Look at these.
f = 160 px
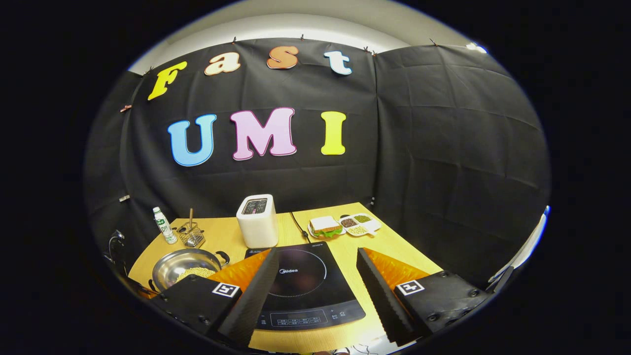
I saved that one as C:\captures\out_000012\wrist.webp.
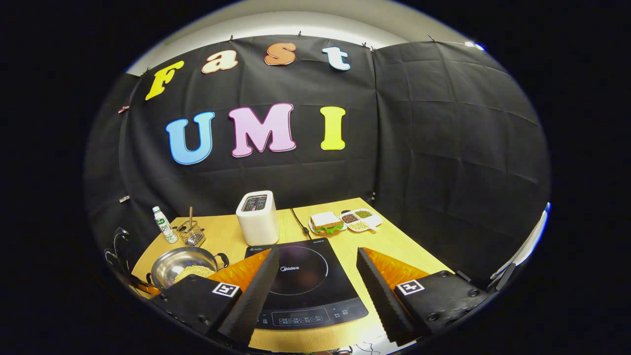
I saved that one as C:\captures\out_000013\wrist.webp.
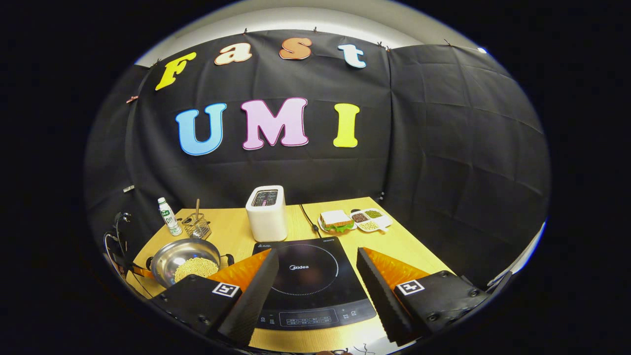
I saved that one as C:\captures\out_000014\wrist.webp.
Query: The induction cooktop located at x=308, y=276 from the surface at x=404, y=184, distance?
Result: 90.6 cm
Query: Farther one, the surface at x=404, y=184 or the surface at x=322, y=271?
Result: The surface at x=404, y=184
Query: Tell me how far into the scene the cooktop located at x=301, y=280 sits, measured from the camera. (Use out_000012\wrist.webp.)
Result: 31.6 cm
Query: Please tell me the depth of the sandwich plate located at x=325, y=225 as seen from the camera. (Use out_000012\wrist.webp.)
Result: 60.0 cm
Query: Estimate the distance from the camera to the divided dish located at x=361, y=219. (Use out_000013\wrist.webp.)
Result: 62.4 cm
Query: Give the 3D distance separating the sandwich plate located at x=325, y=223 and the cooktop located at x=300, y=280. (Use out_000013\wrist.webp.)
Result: 29.9 cm
